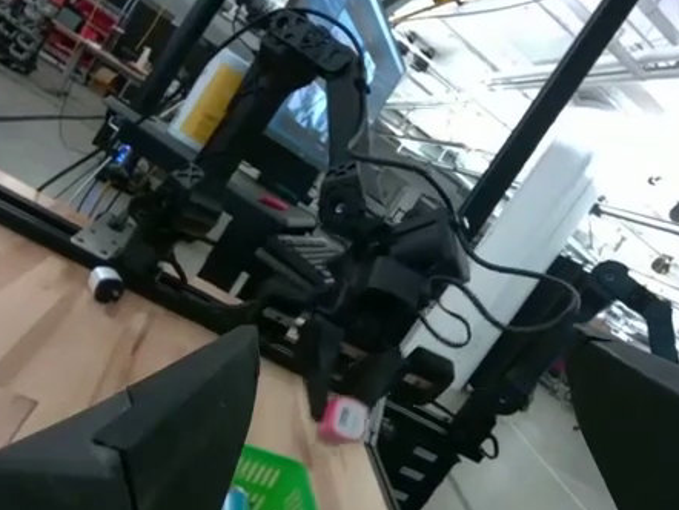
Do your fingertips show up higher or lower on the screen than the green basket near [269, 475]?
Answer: higher
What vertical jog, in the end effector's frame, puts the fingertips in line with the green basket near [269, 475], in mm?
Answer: down by 248 mm
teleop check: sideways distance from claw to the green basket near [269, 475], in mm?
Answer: left by 91 mm
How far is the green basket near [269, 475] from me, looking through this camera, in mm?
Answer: 403 mm
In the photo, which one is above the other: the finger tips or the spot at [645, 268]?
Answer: the spot at [645, 268]
